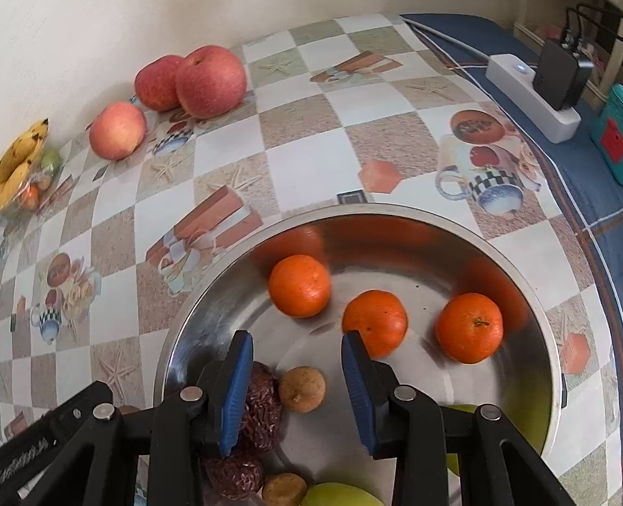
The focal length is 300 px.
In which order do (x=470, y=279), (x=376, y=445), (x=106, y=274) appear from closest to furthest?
1. (x=376, y=445)
2. (x=470, y=279)
3. (x=106, y=274)

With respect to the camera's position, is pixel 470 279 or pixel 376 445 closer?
pixel 376 445

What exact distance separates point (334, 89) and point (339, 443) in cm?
27.9

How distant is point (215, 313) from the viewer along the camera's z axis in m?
0.163

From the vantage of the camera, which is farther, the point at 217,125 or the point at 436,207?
the point at 217,125

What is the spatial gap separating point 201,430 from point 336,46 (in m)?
0.366

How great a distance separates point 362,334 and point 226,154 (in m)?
0.179

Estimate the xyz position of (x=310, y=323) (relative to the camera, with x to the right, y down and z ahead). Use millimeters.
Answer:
(-1, 41, 171)

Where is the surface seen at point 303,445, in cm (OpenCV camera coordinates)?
(-0.3, 11.0, 14.2)

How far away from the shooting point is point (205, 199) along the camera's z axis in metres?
0.214

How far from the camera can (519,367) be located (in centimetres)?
12.5

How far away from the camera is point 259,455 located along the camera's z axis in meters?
0.142

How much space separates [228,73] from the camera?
22.6cm

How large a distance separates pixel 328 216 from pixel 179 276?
0.116 m

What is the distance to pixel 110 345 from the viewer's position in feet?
0.615

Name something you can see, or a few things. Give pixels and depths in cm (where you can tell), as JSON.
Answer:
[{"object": "small brown fruit", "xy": [302, 388], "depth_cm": 13.6}, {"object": "white power strip", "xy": [531, 96]}, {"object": "bowl", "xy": [391, 212], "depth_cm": 15.7}, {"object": "apples", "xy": [212, 80], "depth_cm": 22.2}, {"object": "black adapter", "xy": [556, 73]}]

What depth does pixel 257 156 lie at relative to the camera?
219 millimetres

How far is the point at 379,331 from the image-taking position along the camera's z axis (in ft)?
0.445
